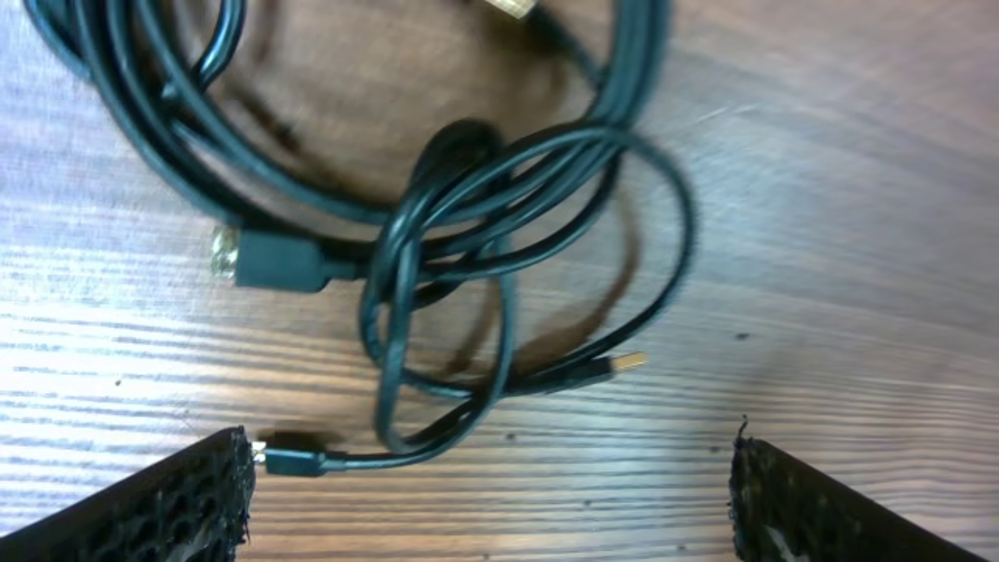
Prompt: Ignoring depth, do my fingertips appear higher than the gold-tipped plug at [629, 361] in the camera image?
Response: No.

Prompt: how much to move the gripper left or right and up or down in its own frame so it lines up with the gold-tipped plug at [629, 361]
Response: Shift 5.6 cm to the right and 5.3 cm down.

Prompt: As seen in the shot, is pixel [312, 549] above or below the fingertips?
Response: In the shot, pixel [312, 549] is below the fingertips.

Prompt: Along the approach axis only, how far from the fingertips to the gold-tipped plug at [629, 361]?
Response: 10.8 cm along the approach axis.

